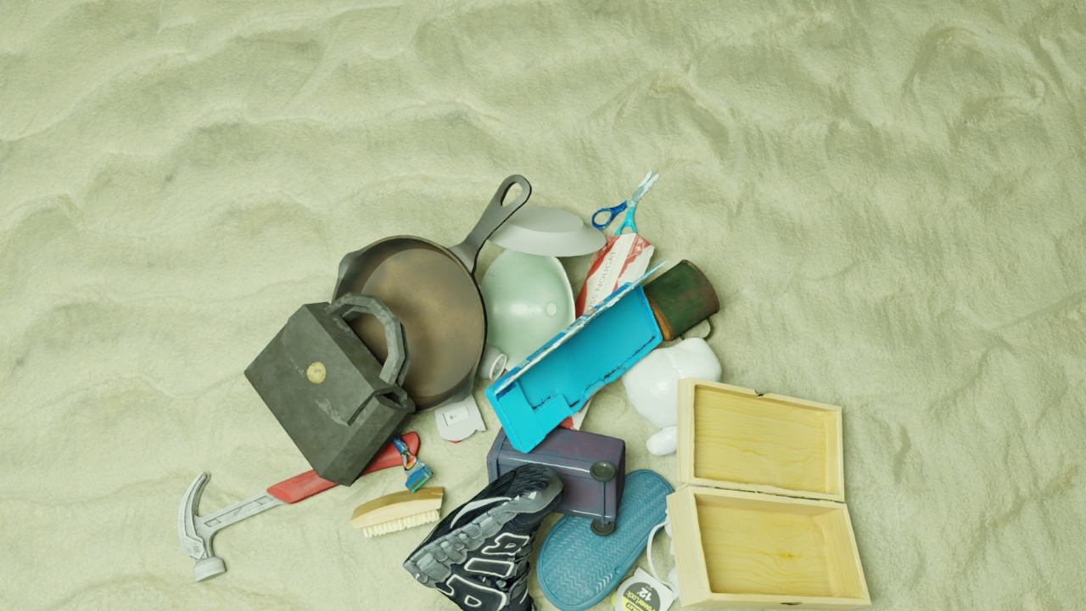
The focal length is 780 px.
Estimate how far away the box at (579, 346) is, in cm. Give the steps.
Edge pixels: (487, 400), (667, 260)
Physical size across the view ≈ 26.8 cm
Size in pixels = √((667 − 487)² + (400 − 260)²) = 228 px
Distance = focal length × physical size / size in pixels = 780 × 26.8 / 228 = 91.7 cm
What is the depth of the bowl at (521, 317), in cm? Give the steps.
Edge pixels: (510, 249), (510, 369)
Physical size across the view ≈ 15.9 cm
Size in pixels = 369 − 249 = 120 px
Distance = focal length × physical size / size in pixels = 780 × 15.9 / 120 = 103.3 cm
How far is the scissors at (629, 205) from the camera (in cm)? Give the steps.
Edge pixels: (592, 225), (659, 175)
Physical size across the view ≈ 12.1 cm
Size in pixels = √((659 − 592)² + (225 − 175)²) = 84 px
Distance = focal length × physical size / size in pixels = 780 × 12.1 / 84 = 112.4 cm
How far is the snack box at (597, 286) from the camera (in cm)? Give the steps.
Edge pixels: (640, 235), (561, 426)
Physical size across the view ≈ 27.3 cm
Size in pixels = √((640 − 561)² + (426 − 235)²) = 207 px
Distance = focal length × physical size / size in pixels = 780 × 27.3 / 207 = 102.9 cm
